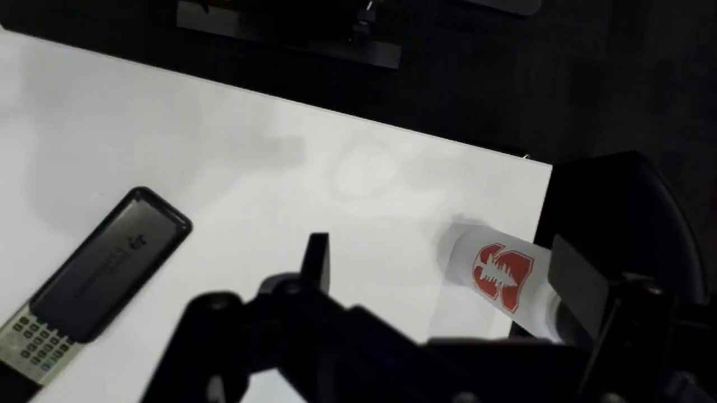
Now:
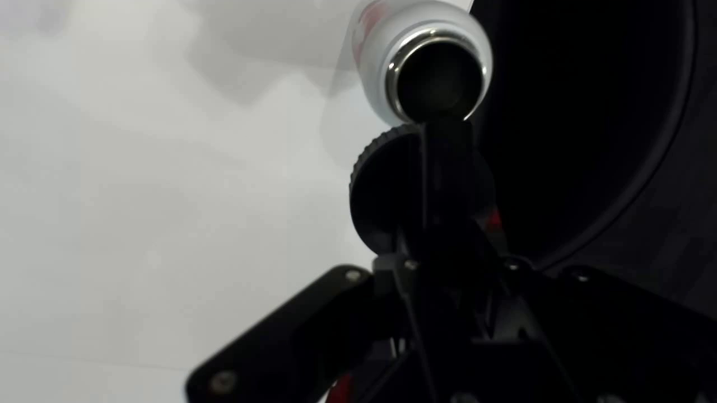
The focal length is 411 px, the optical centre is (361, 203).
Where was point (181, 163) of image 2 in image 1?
hidden
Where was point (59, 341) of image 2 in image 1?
out of view
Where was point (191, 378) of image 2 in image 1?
on the gripper
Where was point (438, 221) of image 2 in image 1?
moved
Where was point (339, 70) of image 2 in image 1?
[443, 289]
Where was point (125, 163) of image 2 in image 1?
[262, 384]
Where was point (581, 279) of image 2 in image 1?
on the gripper
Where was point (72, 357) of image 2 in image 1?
out of view
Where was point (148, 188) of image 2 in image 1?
out of view
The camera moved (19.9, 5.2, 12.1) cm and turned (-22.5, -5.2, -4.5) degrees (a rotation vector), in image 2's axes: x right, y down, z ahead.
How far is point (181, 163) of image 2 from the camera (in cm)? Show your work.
Same point in image 1: hidden, so can't triangulate
Estimated depth ≈ 51.0 cm
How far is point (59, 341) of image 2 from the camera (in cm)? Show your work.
Same point in image 1: out of view, so can't triangulate
Estimated depth ≈ 64.7 cm
